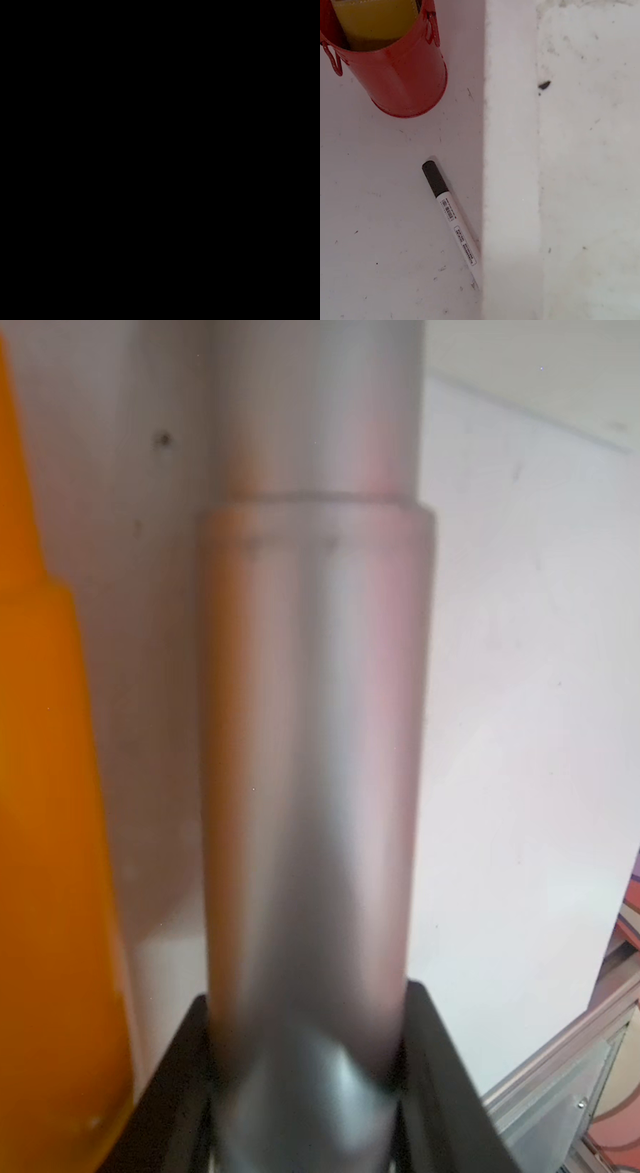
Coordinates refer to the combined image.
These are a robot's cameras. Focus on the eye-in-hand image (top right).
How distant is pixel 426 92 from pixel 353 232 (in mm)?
153

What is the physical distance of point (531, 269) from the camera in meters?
0.085

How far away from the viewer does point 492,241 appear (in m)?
0.087

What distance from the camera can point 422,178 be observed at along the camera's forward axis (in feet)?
1.222

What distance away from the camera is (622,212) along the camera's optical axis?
113mm

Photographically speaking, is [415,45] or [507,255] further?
[415,45]

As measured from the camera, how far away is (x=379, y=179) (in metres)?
0.377

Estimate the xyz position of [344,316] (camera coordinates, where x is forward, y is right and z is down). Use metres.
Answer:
(0.337, -0.129, 0.142)

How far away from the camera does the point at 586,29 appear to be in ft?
0.441

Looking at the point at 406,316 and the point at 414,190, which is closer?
the point at 406,316

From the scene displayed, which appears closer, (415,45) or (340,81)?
(415,45)

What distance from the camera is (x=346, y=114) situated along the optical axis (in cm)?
40.4

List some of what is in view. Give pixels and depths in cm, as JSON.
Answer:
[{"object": "white cabinet", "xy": [511, 150], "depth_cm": 9.5}]

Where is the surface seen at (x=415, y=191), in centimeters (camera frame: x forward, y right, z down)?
(36.9, -6.6, 3.1)

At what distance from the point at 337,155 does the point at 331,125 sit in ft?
0.113

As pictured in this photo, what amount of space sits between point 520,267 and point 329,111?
375 millimetres

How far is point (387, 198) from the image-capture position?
0.369 meters

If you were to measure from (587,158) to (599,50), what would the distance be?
0.041m
